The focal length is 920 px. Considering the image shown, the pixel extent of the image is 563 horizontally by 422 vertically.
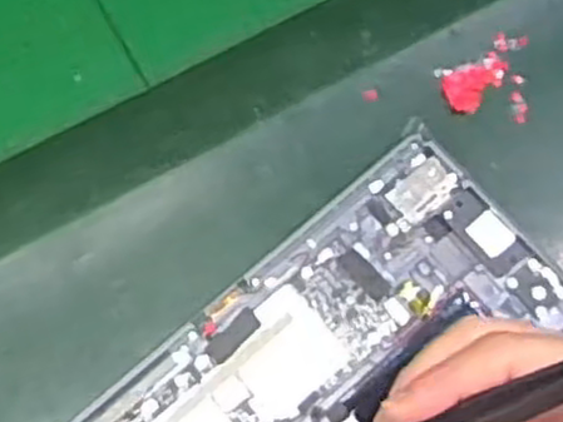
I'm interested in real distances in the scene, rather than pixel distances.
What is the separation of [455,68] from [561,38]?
0.052 meters

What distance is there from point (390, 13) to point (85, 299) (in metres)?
0.197

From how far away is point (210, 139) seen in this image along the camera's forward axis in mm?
420

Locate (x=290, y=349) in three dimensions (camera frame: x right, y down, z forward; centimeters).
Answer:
(0.3, 5.7, 37.4)

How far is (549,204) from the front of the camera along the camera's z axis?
0.425 m

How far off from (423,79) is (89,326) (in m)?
0.193

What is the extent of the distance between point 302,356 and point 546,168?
14.9cm

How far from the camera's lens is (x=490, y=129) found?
0.435 m

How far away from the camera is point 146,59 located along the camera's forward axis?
0.441 meters

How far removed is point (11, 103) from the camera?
1.409 feet

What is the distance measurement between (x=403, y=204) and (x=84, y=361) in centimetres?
15.1

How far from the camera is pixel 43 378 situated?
1.250 feet

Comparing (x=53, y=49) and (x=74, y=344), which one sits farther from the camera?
(x=53, y=49)

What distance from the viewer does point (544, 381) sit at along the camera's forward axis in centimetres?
27.6

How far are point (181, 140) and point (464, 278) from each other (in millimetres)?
140

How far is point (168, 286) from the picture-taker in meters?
0.401

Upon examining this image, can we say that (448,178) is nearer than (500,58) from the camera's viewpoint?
Yes

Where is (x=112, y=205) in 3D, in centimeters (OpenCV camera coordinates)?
(-7.5, -0.2, 40.6)

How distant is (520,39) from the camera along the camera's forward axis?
0.445 metres

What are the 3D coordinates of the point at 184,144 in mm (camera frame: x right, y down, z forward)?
(-44, -30, 419)

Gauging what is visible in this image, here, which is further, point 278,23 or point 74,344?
point 278,23
